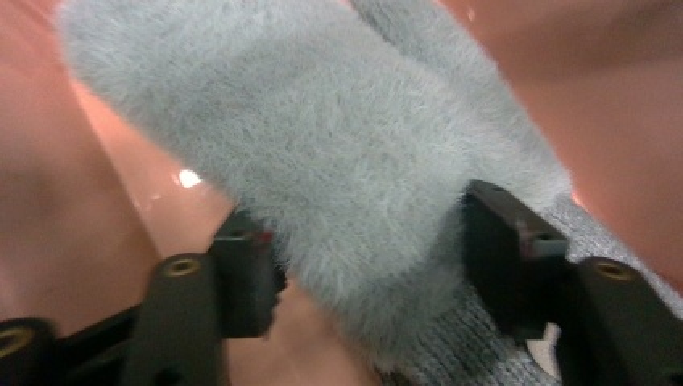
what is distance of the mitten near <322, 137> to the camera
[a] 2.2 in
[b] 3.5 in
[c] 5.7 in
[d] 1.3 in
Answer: [b] 3.5 in
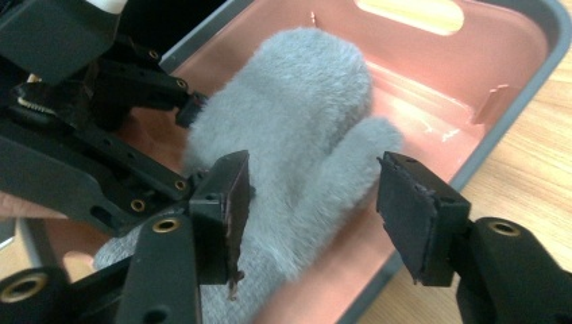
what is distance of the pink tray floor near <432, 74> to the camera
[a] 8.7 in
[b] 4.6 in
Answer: [a] 8.7 in
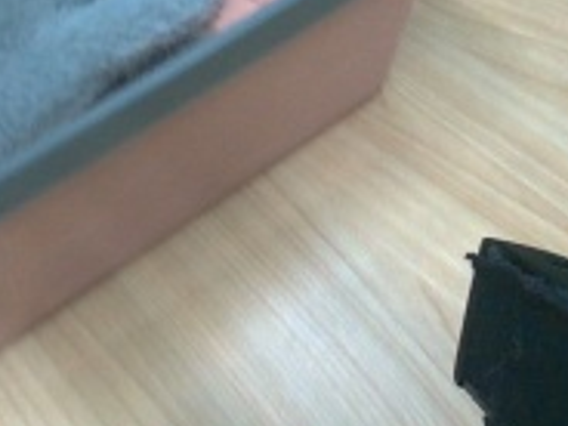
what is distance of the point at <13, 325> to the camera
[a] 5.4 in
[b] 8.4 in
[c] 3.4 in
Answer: [b] 8.4 in
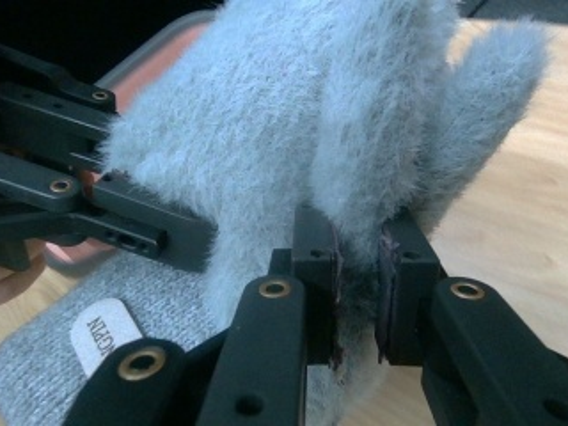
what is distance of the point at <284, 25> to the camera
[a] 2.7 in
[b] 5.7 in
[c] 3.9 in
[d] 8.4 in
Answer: [c] 3.9 in
